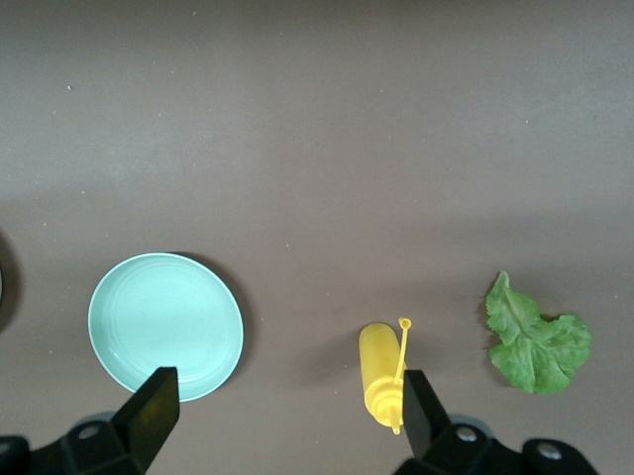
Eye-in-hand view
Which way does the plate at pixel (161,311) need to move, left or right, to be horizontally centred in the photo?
right
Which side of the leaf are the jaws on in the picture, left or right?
left
